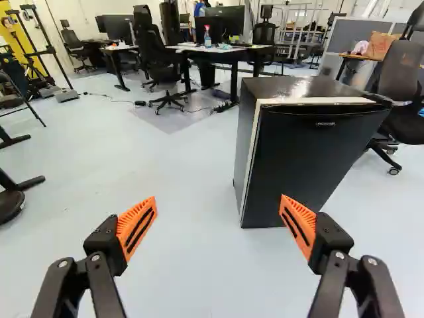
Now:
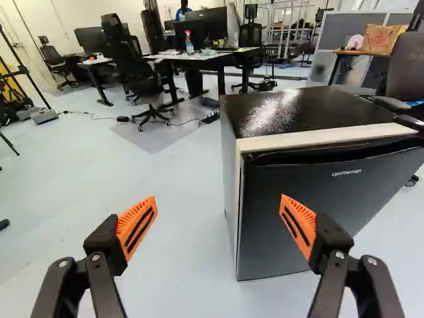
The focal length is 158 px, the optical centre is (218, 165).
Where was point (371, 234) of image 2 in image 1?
[353, 205]
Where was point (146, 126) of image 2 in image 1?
[162, 111]
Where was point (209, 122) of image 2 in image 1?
[220, 112]
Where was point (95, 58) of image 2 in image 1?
[117, 45]
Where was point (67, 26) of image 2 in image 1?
[88, 12]
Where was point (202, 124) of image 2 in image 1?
[213, 113]
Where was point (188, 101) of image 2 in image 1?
[200, 91]
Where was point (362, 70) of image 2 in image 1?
[365, 75]
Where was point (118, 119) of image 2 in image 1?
[135, 103]
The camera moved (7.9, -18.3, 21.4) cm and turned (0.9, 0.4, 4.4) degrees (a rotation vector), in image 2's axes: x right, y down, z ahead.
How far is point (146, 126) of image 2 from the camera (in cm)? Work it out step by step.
Same point in image 1: (162, 111)
Lens distortion: small
Corrected for the turn = (162, 111) rotated by (-0.9, -0.4, -4.4) degrees = (157, 118)
Disparity in x = 157 − 146 = 11 px
Pixels from centre = 157 − 218 = -61 px
Depth = (focal length × move right − pixels from centre × move ahead) ÷ disparity = (158 × 7.9 − (-61) × 21.4) ÷ 11 = (1248.2 − (-1305.4)) ÷ 11 = 2553.6 ÷ 11 = 232.1 cm
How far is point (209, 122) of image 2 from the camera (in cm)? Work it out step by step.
Same point in image 1: (220, 112)
Lens distortion: small
Corrected for the turn = (220, 112) rotated by (-0.9, -0.4, -4.4) degrees = (215, 115)
Disparity in y = 115 − 122 = -7 px, too small to triangulate
Depth by eye ≈ 226.5 cm
